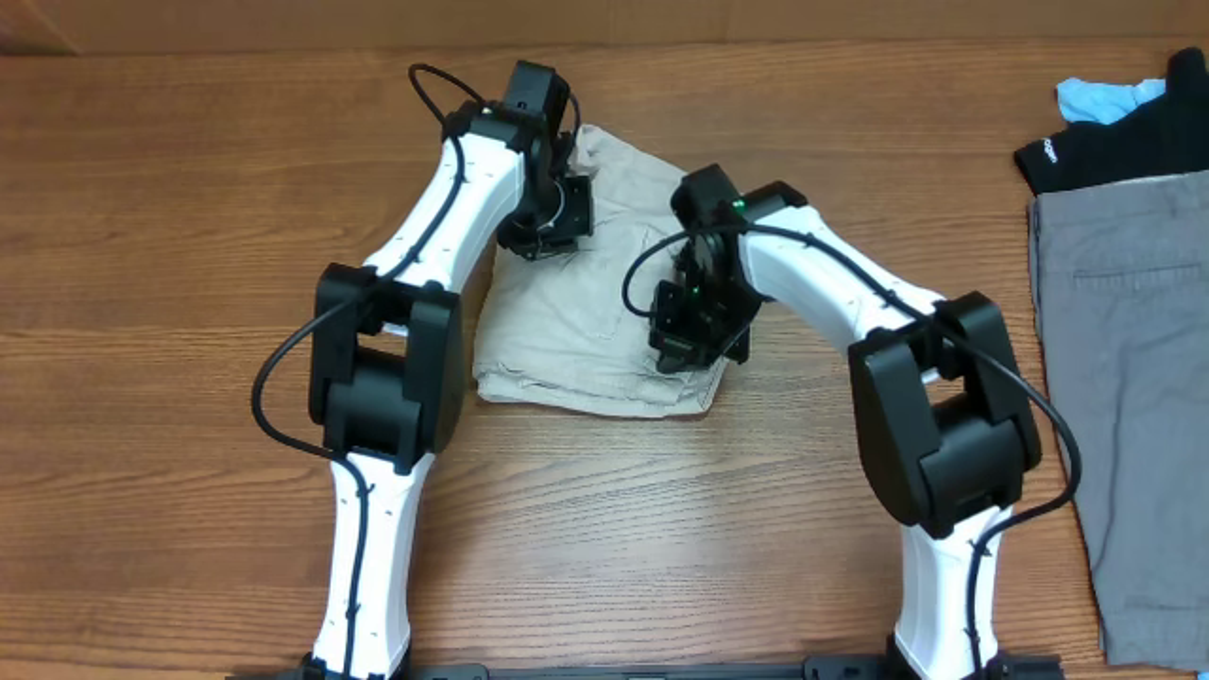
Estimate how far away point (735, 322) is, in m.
0.80
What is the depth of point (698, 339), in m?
0.83
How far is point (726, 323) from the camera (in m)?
0.80
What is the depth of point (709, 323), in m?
0.81
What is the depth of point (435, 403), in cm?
57.1
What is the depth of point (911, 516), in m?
0.53
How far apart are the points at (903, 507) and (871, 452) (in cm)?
3.9
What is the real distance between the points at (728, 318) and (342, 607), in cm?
41.1
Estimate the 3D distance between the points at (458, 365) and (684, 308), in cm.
29.4
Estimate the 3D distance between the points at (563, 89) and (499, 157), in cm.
17.5
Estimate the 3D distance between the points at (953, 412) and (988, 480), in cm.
4.6
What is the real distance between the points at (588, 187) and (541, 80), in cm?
13.2
